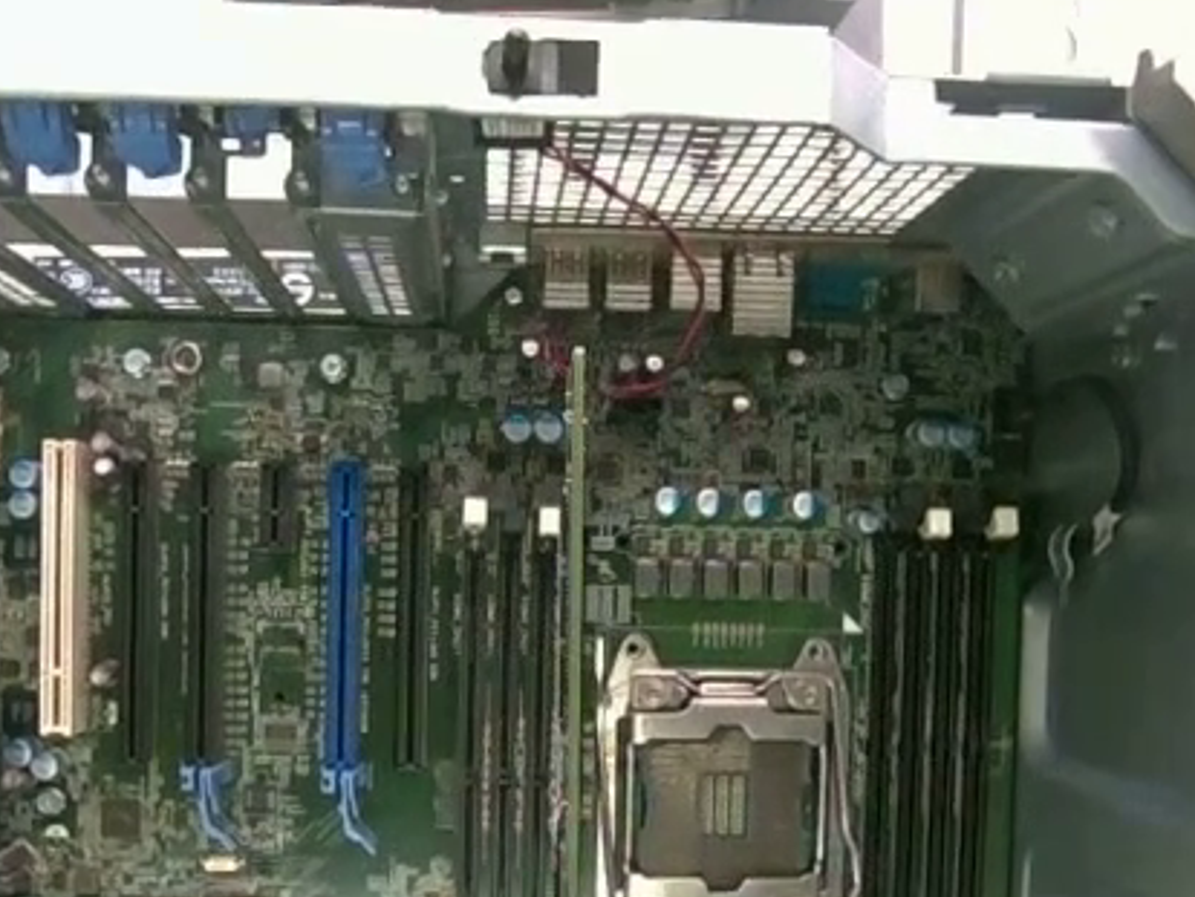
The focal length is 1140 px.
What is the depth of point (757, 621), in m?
0.347
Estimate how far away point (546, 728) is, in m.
0.345
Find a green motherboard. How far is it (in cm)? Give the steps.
Pixel: (379, 558)
Edges: (2, 739), (1011, 681)
Span in pixels = √((1011 − 2)² + (739 − 681)²) = 1011 px
Real span ≈ 30.7 cm
Depth = focal length × real span ÷ span in pixels = 1140 × 30.7 ÷ 1011 = 34.6 cm
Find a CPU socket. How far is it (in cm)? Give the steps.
Pixel: (725, 803)
Edges: (604, 790), (847, 790)
Span in pixels = 847 − 604 = 243 px
Real span ≈ 7.4 cm
Depth = focal length × real span ÷ span in pixels = 1140 × 7.4 ÷ 243 = 34.7 cm
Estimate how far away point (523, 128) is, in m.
0.204
